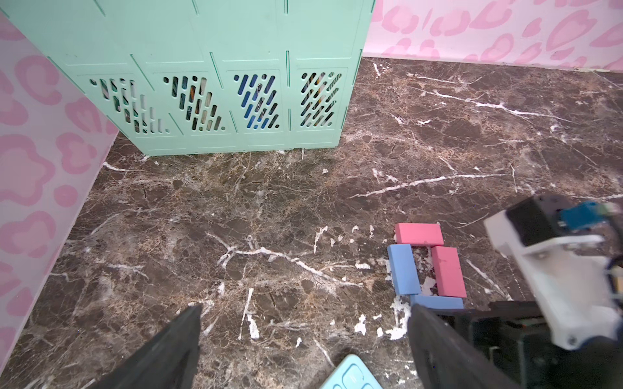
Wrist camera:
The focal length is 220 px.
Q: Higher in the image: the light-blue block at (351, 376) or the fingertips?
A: the fingertips
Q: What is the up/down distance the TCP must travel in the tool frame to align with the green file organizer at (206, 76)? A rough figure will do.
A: up: 9 centimeters
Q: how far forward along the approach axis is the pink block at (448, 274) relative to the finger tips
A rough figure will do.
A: 15 centimeters
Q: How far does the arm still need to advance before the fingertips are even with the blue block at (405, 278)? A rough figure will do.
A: 14 centimeters
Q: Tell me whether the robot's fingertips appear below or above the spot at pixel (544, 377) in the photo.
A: above
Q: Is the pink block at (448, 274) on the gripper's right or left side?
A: right
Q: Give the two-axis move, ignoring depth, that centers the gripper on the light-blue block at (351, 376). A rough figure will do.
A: right: 5 centimeters, down: 19 centimeters
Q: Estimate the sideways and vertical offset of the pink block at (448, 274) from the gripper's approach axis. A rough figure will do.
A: right: 19 centimeters, down: 13 centimeters
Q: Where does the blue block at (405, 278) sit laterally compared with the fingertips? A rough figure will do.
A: right: 13 centimeters
